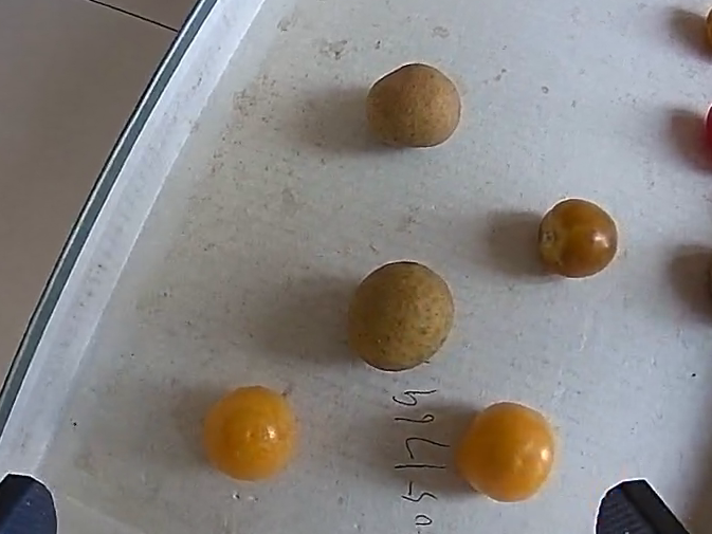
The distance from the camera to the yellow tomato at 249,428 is 6 inches.
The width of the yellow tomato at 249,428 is 1 inch.
